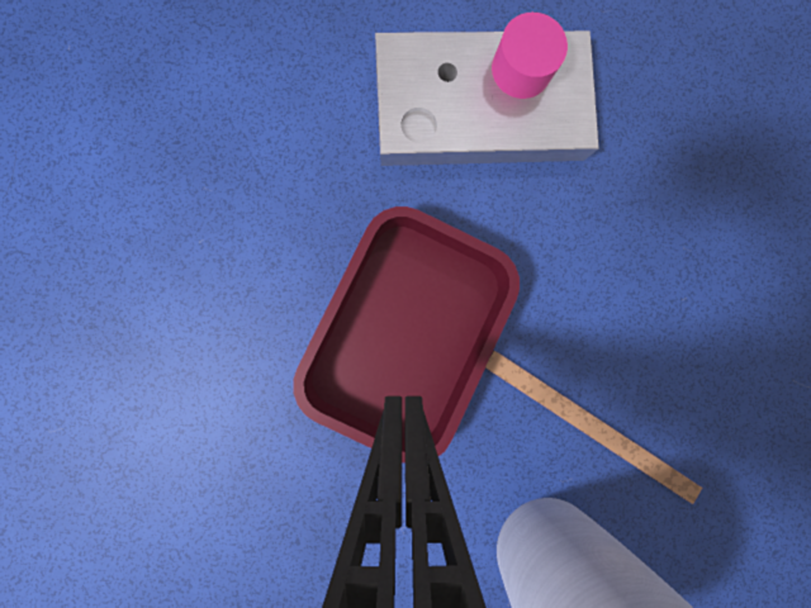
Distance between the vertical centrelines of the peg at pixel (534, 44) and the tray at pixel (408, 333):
16 cm
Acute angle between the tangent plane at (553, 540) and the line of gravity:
3 deg
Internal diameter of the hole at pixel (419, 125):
2 cm
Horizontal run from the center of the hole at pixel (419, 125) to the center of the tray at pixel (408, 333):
11 cm
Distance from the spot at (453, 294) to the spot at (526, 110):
11 cm
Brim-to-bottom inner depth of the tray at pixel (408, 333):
2 cm
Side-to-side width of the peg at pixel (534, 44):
3 cm
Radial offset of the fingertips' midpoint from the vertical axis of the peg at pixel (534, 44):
18 cm
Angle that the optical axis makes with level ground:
86 deg
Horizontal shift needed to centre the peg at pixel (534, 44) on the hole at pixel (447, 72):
4 cm
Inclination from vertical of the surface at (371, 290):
90 deg
